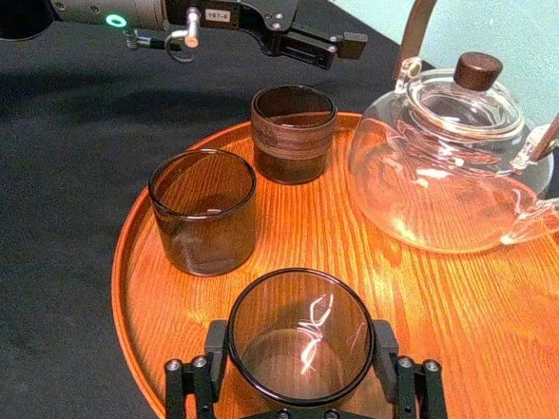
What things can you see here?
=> Three tinted cups, a glass teapot, a wooden tray, a dark cloth, a robot arm and gripper fingers.
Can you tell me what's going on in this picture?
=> A gripper is positioned around a tinted glass cup on a round wooden tray that also holds two more cups and a clear glass teapot, with another robot arm reaching in at the top.
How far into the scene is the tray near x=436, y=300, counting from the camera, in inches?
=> around 9.7 inches
